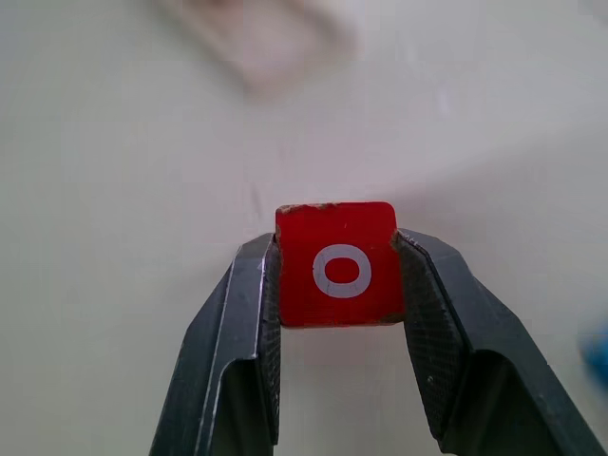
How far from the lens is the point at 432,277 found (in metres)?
0.07

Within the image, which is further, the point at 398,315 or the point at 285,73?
the point at 285,73

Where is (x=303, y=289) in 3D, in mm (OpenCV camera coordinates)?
(1, 15, 94)

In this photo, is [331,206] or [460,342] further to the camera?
[331,206]

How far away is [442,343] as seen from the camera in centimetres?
6.4

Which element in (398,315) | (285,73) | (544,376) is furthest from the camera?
(285,73)

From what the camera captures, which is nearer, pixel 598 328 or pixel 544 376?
pixel 544 376

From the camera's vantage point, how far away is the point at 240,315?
65 millimetres

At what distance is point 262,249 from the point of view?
0.09 metres

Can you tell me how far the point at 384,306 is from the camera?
9.2 centimetres

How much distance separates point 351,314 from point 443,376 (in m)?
0.03

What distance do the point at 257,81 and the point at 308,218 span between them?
3.65 inches

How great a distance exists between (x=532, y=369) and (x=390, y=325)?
38 millimetres

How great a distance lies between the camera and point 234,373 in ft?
0.19

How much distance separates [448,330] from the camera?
6.2cm

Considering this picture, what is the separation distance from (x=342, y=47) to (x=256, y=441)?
6.75 inches

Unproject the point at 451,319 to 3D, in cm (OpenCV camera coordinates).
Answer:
(2.6, 1.6, 6.3)

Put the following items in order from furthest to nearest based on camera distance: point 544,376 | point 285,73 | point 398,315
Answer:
point 285,73 > point 398,315 > point 544,376

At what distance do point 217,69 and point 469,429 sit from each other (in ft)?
0.54

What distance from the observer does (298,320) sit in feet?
0.30

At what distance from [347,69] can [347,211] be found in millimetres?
99

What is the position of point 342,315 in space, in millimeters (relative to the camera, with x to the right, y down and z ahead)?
(11, 22, 91)

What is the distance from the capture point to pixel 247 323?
6.4cm
